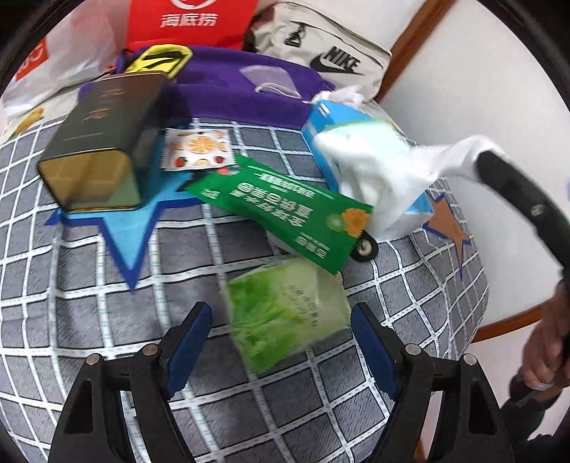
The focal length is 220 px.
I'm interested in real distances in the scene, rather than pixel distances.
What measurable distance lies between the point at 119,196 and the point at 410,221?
24.2 centimetres

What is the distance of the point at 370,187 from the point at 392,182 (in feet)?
0.058

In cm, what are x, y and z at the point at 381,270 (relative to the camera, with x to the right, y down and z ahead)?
(9.4, 2.2, 19.0)

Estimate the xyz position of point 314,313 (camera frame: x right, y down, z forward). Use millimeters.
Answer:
(18, 37, 118)

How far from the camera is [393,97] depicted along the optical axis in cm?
54.3

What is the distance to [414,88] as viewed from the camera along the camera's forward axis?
459mm

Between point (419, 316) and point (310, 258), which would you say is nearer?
point (310, 258)

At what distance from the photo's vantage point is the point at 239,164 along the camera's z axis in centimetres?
17.3

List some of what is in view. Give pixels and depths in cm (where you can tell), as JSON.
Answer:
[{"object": "fruit-print sachet", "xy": [196, 150], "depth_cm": 16.9}, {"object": "green sachet", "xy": [285, 210], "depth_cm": 14.0}, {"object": "light green soft pack", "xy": [289, 313], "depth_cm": 11.5}, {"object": "dark green tin", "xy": [103, 142]}]

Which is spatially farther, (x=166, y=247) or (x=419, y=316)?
(x=419, y=316)

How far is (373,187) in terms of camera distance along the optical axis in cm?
12.9

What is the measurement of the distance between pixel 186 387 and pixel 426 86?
2.726 ft

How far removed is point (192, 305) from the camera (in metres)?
0.122

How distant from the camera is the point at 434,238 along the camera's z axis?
9.75 inches

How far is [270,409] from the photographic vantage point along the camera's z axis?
11.1 centimetres

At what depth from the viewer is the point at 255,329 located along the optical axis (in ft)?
0.358

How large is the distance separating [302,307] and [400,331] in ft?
0.392

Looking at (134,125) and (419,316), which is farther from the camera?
(419,316)
